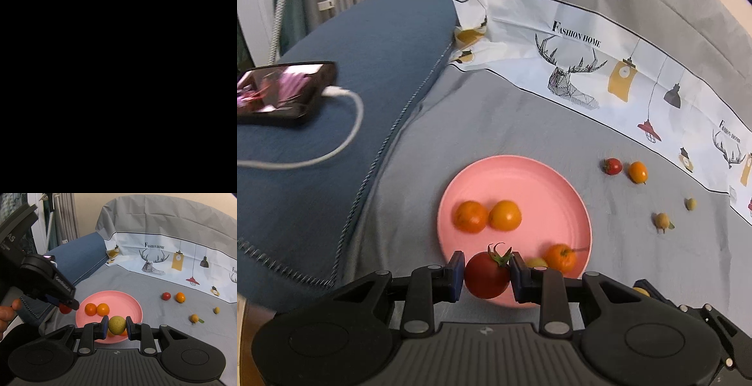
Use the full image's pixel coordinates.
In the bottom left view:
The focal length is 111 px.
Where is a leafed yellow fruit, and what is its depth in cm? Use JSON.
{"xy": [194, 318], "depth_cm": 29.1}
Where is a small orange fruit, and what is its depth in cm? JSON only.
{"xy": [180, 297], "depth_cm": 36.4}
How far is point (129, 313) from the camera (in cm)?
33.8
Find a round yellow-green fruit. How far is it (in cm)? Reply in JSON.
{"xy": [117, 325], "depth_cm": 12.1}
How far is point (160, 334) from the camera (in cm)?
8.4
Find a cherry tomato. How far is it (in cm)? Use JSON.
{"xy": [165, 296], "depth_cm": 38.2}
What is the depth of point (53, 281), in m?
0.11
